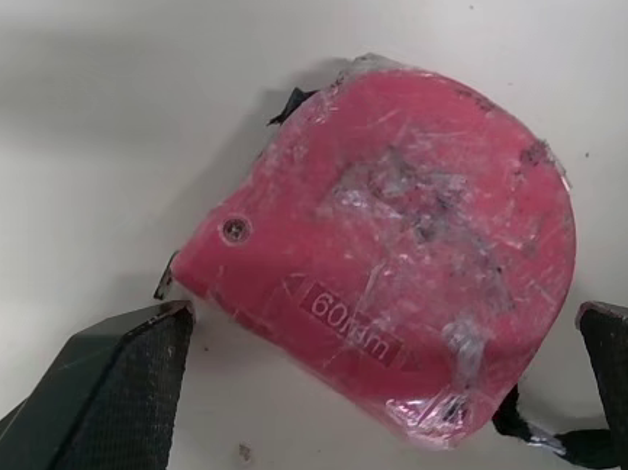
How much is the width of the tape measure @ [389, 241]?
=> 2.1 in
